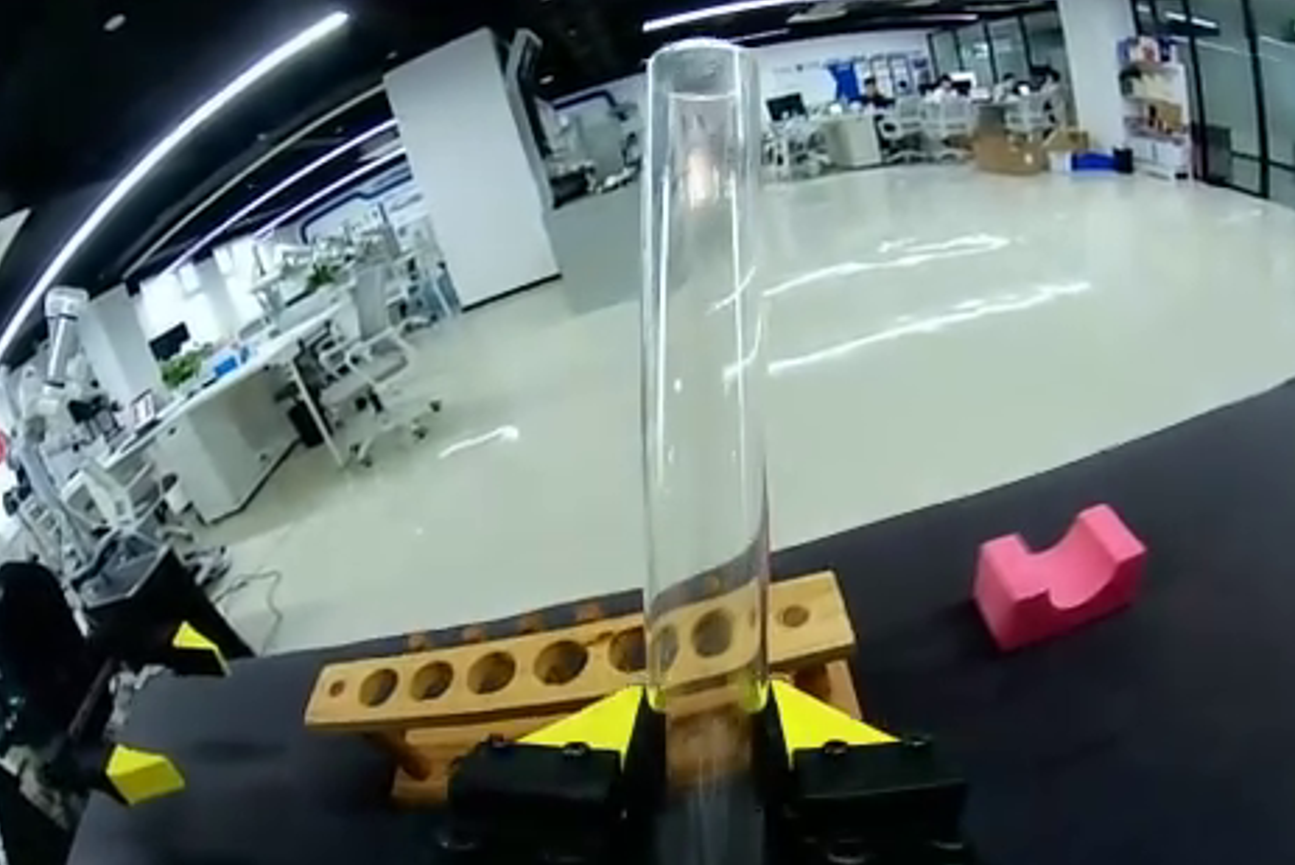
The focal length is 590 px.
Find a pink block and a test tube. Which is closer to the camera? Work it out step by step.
Pink block: pixel (1036, 594), depth ≈ 23.4 cm
Test tube: pixel (700, 300), depth ≈ 8.9 cm
Comparison: 8.9 < 23.4
Closer to the camera: test tube
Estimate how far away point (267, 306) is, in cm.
331.3
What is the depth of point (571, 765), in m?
0.07
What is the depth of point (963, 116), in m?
5.03
